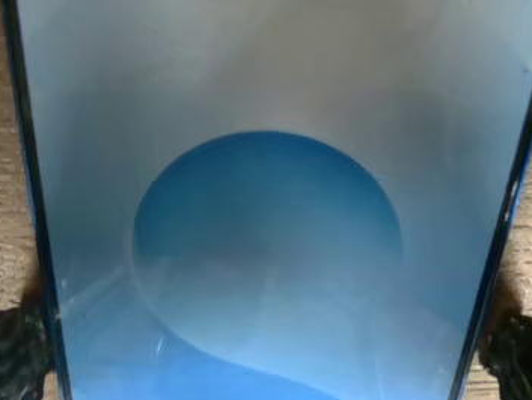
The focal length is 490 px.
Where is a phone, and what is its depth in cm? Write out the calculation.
Location: (284, 71)
Endpoints: (27, 171), (523, 171)
Size in the image = 523 - 27 = 496 px
Actual size: about 7.5 cm
Depth = focal length * actual size / size in the image = 490 * 7.5 / 496 = 7.4 cm
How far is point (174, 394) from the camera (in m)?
0.092
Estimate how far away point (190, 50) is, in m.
0.067
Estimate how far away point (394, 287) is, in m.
0.081
